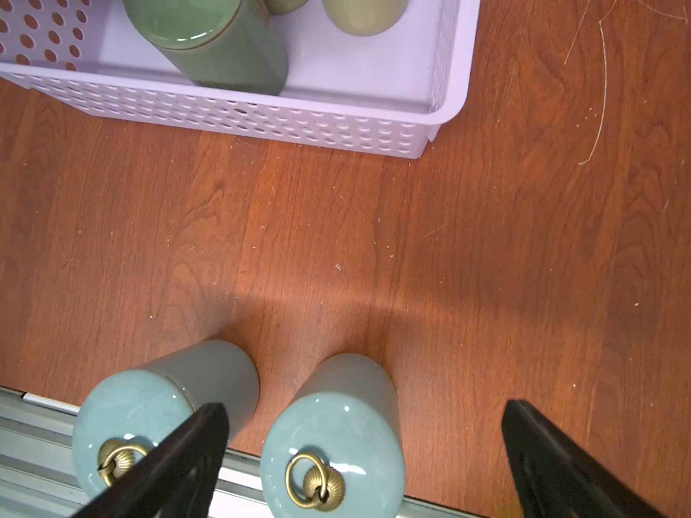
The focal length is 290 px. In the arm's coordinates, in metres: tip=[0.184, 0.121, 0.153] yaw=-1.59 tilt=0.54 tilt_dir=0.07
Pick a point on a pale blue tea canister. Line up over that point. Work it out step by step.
Pale blue tea canister: at (333, 470)
Where the gripper would land: (378, 336)
Offset right in the image ≈ -0.020 m
Offset up in the image ≈ -0.043 m
Image right, in the arm's axes = (cos(yaw), sin(yaw)) = (cos(-1.59), sin(-1.59)) = (-0.019, -1.000)
Image up, in the arm's axes = (-sin(yaw), cos(yaw)) = (1.000, -0.019)
Move = offset right × image right + offset up × image up = -0.020 × (-0.019, -1.000) + (-0.043) × (1.000, -0.019) = (-0.043, 0.021) m
New position = tip + move = (0.184, 0.121) + (-0.043, 0.021) = (0.141, 0.142) m
Length of the move = √((-0.043)² + 0.021²) = 0.048 m
Lined up before moving (within 0.02 m)? 0.048 ≥ 0.02, so no
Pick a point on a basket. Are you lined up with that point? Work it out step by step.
Basket: at (370, 96)
Where the gripper would land: (378, 336)
Offset right in the image ≈ -0.008 m
Offset up in the image ≈ 0.189 m
Image right, in the arm's axes = (cos(yaw), sin(yaw)) = (cos(-1.59), sin(-1.59)) = (-0.019, -1.000)
Image up, in the arm's axes = (-sin(yaw), cos(yaw)) = (1.000, -0.019)
Move = offset right × image right + offset up × image up = -0.008 × (-0.019, -1.000) + 0.189 × (1.000, -0.019) = (0.189, 0.004) m
New position = tip + move = (0.184, 0.121) + (0.189, 0.004) = (0.373, 0.125) m
Length of the move = √(0.189² + 0.004²) = 0.189 m
Lined up (within 0.02 m)? 0.189 ≥ 0.02, so no
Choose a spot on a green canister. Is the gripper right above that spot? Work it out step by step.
Green canister: at (217, 38)
Where the gripper would land: (378, 336)
Offset right in the image ≈ -0.097 m
Offset up in the image ≈ 0.179 m
Image right, in the arm's axes = (cos(yaw), sin(yaw)) = (cos(-1.59), sin(-1.59)) = (-0.019, -1.000)
Image up, in the arm's axes = (-sin(yaw), cos(yaw)) = (1.000, -0.019)
Move = offset right × image right + offset up × image up = -0.097 × (-0.019, -1.000) + 0.179 × (1.000, -0.019) = (0.181, 0.094) m
New position = tip + move = (0.184, 0.121) + (0.181, 0.094) = (0.365, 0.215) m
Length of the move = √(0.181² + 0.094²) = 0.204 m
Lined up (within 0.02 m)? 0.204 ≥ 0.02, so no
